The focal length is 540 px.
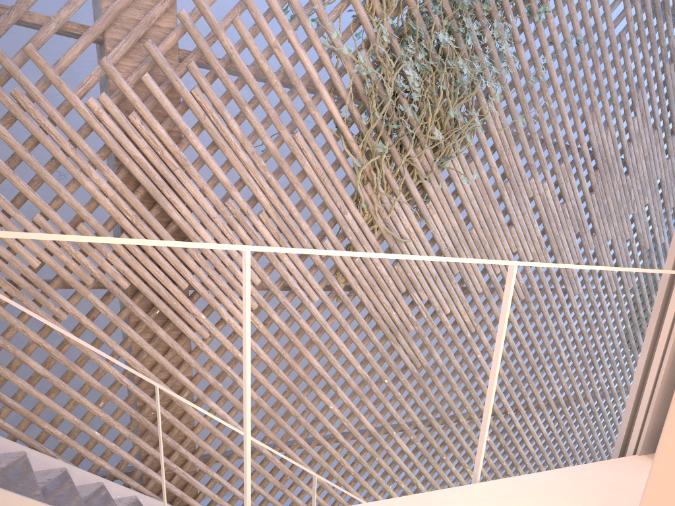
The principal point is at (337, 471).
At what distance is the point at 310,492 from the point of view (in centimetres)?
284

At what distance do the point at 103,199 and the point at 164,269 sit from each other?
297 mm

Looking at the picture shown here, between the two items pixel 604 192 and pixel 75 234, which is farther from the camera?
pixel 604 192

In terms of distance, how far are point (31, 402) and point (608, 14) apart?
388cm

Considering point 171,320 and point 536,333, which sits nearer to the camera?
point 171,320

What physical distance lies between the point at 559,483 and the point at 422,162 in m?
1.90

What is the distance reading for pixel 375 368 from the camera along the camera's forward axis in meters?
2.79

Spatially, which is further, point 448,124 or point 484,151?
point 484,151

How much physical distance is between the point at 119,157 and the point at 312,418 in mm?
2647

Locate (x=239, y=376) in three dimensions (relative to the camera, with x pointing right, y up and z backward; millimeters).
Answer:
(-444, 428, -2459)

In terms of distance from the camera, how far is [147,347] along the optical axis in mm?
2119

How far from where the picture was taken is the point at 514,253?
3.13 meters

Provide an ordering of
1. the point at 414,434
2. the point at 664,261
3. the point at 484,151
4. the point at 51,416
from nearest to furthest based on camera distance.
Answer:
the point at 484,151 < the point at 414,434 < the point at 51,416 < the point at 664,261

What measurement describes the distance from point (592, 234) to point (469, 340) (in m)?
1.16

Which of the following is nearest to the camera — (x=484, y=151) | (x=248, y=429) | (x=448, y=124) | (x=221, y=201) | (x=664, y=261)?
(x=248, y=429)

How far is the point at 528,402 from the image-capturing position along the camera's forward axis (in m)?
3.62

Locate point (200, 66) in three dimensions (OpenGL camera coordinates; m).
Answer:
(-0.51, 1.51, -2.02)

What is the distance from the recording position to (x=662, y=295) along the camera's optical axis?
140 cm

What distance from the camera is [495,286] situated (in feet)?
10.1

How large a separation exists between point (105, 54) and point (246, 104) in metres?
0.48

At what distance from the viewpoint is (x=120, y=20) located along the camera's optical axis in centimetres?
179

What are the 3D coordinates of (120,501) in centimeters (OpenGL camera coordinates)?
(-89, -12, -223)

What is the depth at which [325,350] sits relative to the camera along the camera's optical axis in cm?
258
